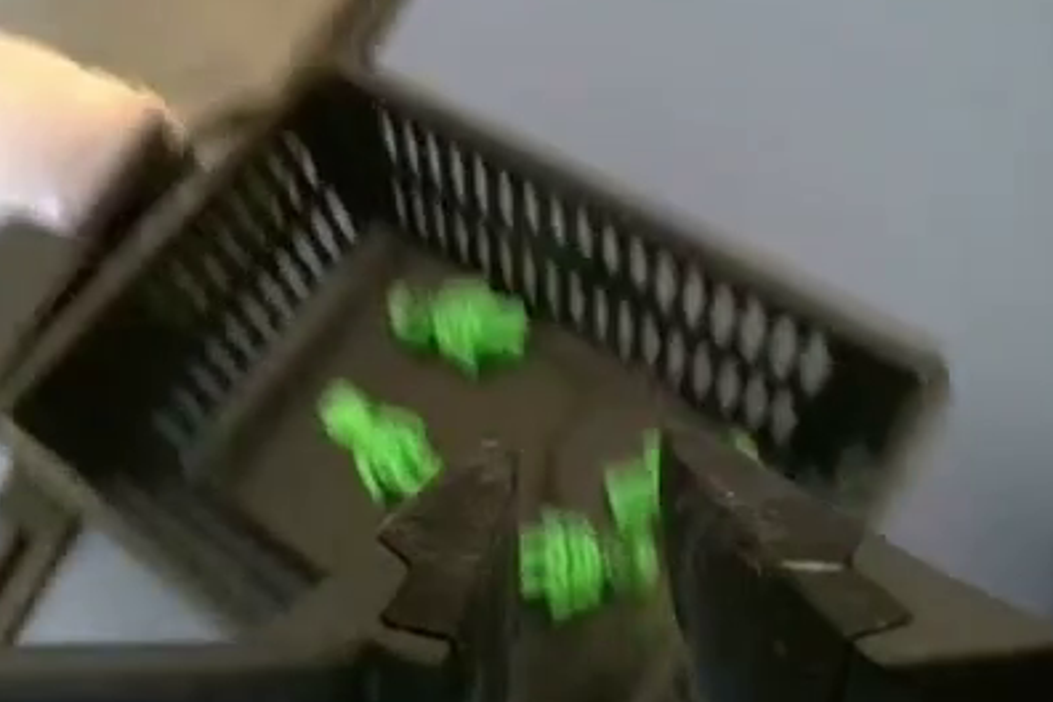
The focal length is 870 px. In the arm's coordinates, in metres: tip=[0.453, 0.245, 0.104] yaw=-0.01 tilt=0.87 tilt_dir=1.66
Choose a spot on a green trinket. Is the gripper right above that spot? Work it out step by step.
Green trinket: pixel (565, 559)
Spot straight below the gripper: (600, 620)
Gap right in the image ≈ -0.007 m
Gap up in the image ≈ 0.012 m
Image right, in the arm's axes = (cos(yaw), sin(yaw)) = (cos(-0.01), sin(-0.01)) = (1.000, -0.010)
Image up, in the arm's axes = (-sin(yaw), cos(yaw)) = (0.010, 1.000)
Move = gap right × image right + gap up × image up = -0.007 × (1.000, -0.010) + 0.012 × (0.010, 1.000) = (-0.007, 0.012) m
Target = tip + move = (0.453, 0.245) + (-0.007, 0.012) = (0.446, 0.257) m
Distance to move = √((-0.007)² + 0.012²) = 0.014 m
Lined up (within 0.02 m)? 0.014 < 0.02, so yes
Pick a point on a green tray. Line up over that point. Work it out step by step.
Green tray: pixel (581, 253)
Spot straight below the gripper: (600, 620)
Gap right in the image ≈ 0.000 m
Gap up in the image ≈ 0.071 m
Image right, in the arm's axes = (cos(yaw), sin(yaw)) = (cos(-0.01), sin(-0.01)) = (1.000, -0.010)
Image up, in the arm's axes = (-sin(yaw), cos(yaw)) = (0.010, 1.000)
Move = gap right × image right + gap up × image up = 0.000 × (1.000, -0.010) + 0.071 × (0.010, 1.000) = (0.001, 0.071) m
Target = tip + move = (0.453, 0.245) + (0.001, 0.071) = (0.454, 0.316) m
Distance to move = √(0.001² + 0.071²) = 0.071 m
Lined up before moving (within 0.02 m)? 0.071 ≥ 0.02, so no
